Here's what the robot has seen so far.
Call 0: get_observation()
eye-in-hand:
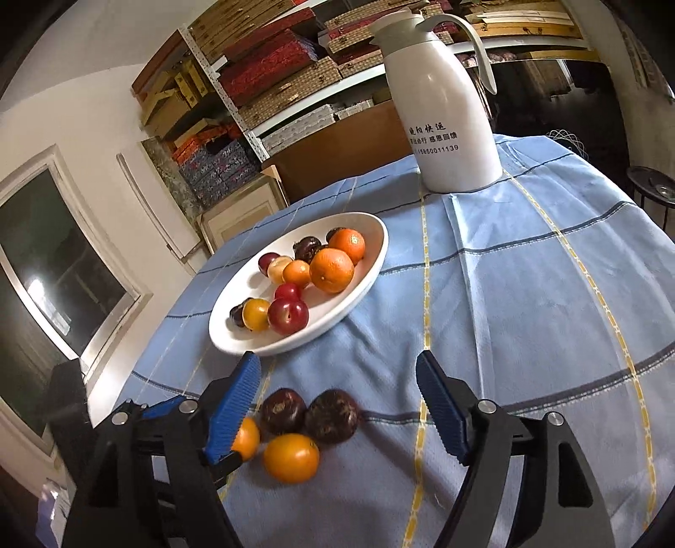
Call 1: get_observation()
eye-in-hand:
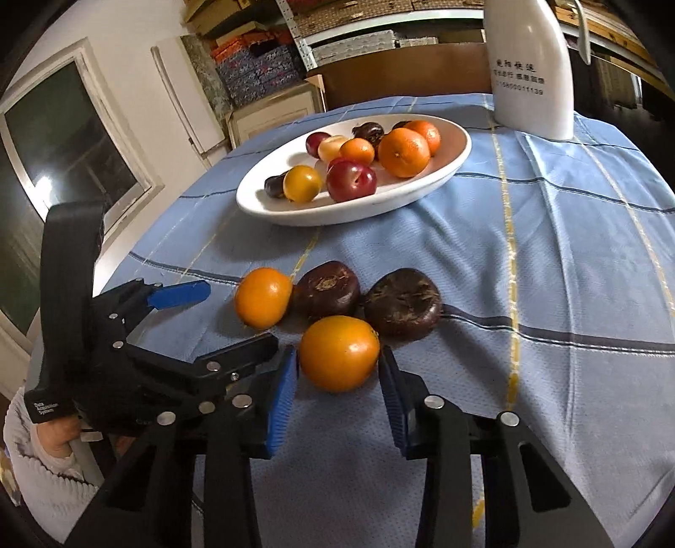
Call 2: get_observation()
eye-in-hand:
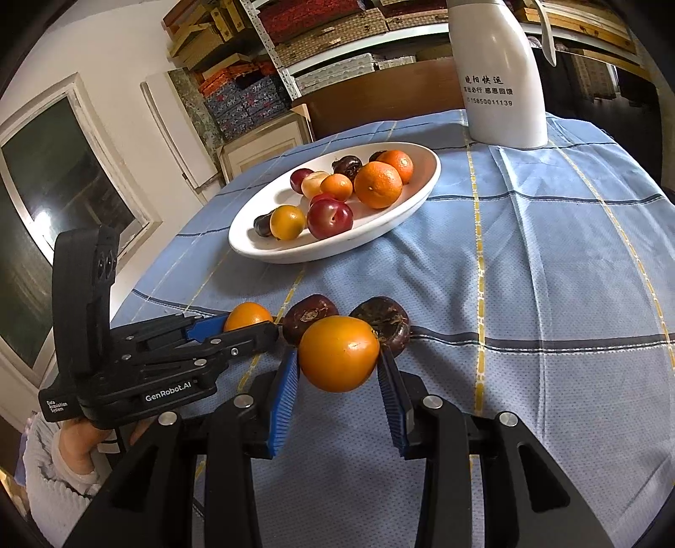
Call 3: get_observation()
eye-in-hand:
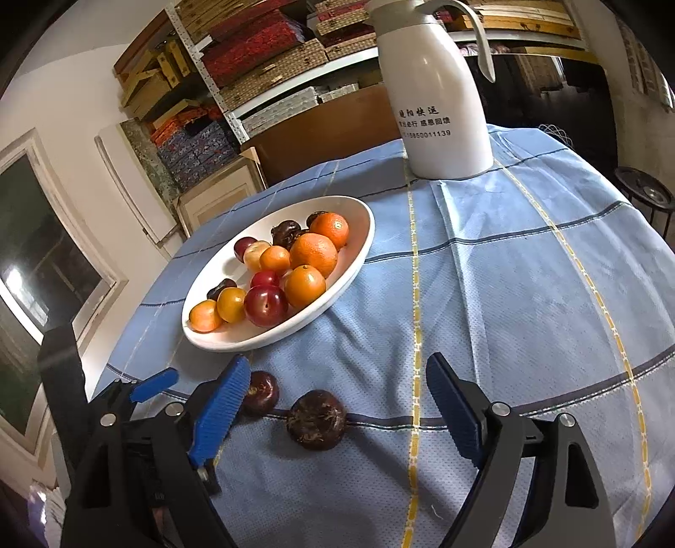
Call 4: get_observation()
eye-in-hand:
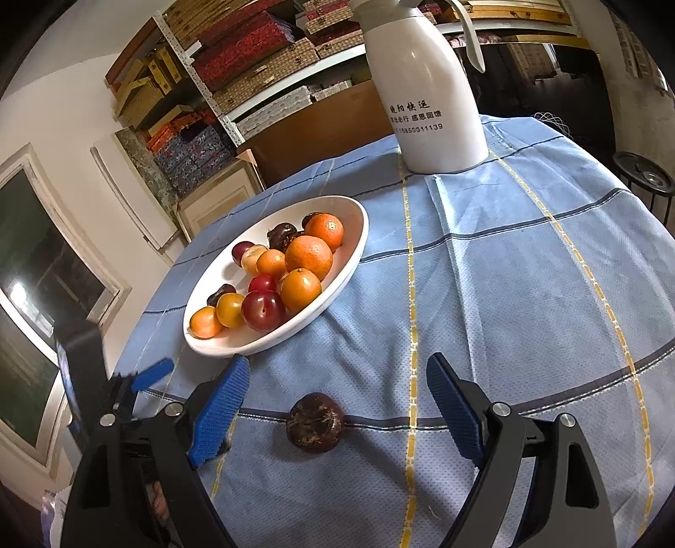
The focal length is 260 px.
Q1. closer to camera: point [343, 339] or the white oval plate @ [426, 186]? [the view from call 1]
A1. point [343, 339]

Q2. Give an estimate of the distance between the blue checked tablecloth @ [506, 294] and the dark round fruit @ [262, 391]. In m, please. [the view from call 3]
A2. about 0.202m

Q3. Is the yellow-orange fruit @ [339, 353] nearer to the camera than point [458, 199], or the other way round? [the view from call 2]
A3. the yellow-orange fruit @ [339, 353]

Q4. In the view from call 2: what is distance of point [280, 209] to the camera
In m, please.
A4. about 0.253m

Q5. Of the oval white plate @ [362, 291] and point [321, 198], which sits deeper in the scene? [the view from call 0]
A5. point [321, 198]

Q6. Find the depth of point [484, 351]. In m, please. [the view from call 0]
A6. about 0.162m

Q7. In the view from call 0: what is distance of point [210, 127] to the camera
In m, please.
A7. about 1.306m

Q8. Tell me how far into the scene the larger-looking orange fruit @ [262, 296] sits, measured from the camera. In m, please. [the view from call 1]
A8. about 0.153m

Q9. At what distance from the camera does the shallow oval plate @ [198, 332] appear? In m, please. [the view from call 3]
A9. about 0.251m

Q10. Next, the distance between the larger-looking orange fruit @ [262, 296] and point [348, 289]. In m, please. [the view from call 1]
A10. about 0.052m

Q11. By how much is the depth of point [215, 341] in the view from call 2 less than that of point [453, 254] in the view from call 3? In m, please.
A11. 0.079m

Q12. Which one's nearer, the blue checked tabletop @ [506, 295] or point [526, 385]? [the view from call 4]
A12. point [526, 385]

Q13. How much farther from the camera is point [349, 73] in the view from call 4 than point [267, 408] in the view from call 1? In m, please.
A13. 0.810m

